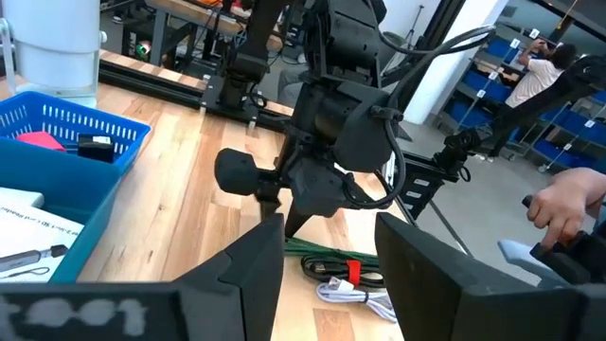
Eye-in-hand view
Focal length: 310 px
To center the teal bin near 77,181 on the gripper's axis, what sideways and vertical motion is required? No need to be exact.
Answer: Left by 25 cm, down by 6 cm
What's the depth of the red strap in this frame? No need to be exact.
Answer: 39 cm
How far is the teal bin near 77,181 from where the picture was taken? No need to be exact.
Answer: 32 cm
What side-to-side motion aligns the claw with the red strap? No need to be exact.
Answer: Right by 5 cm
